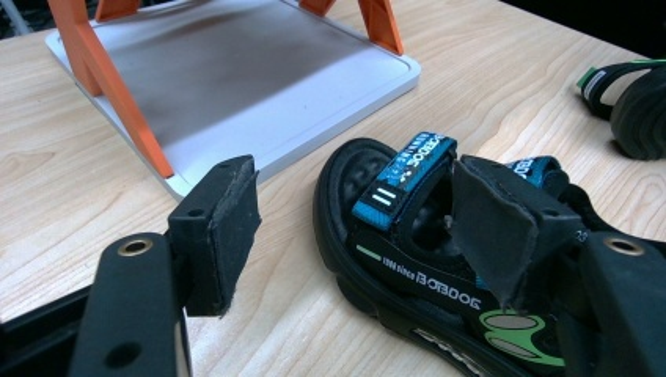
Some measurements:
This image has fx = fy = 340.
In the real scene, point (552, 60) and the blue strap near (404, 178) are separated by thirty-three centimetres, point to point.
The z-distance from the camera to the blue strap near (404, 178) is sixteen centimetres.
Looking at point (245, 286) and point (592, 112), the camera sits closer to point (245, 286).
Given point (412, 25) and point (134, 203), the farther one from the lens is point (412, 25).
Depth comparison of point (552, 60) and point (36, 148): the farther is point (552, 60).
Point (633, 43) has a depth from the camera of forty-four centimetres.
